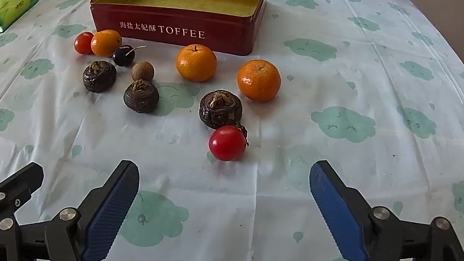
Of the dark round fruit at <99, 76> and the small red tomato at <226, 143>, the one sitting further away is the dark round fruit.
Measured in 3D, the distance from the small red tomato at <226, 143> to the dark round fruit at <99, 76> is 151 mm.
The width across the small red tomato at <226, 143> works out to 29 mm.
